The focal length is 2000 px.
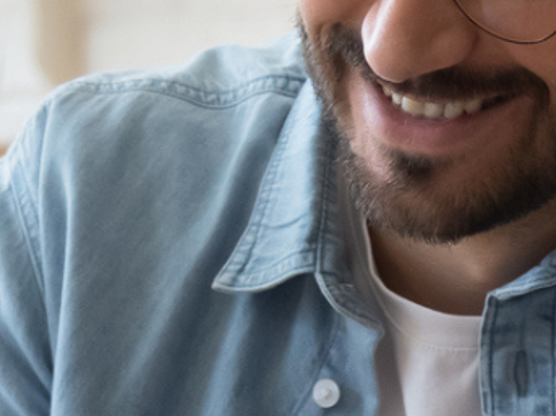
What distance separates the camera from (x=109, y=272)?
3.78 ft

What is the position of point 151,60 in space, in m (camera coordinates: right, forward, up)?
(-0.13, 2.03, 0.15)

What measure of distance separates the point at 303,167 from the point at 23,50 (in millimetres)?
941

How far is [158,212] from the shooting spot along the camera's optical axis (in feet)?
3.87

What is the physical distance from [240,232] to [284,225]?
39mm

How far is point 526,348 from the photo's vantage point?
1092 millimetres

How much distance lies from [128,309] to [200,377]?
6cm

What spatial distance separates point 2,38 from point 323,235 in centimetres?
99

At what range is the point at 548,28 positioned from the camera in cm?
106

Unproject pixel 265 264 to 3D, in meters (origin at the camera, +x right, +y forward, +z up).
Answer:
(-0.01, 1.14, -0.03)

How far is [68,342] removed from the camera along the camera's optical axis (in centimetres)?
113

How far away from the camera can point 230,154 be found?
121 cm

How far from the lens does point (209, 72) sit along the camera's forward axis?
4.17 ft

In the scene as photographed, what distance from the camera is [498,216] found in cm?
109

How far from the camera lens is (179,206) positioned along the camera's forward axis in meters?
1.19

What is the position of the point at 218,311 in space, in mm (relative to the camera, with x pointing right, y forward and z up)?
(-34, 1159, -60)
